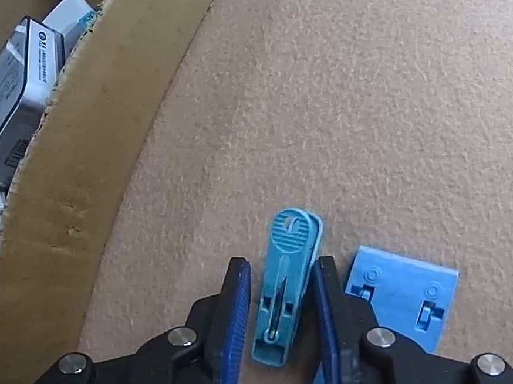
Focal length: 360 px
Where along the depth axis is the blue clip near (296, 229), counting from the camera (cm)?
12.3 centimetres
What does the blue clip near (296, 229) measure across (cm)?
1.5 centimetres
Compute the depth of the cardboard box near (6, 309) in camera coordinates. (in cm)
9.0 centimetres
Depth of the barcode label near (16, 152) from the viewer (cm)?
13.6 centimetres
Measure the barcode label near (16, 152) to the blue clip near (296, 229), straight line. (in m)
0.132 metres
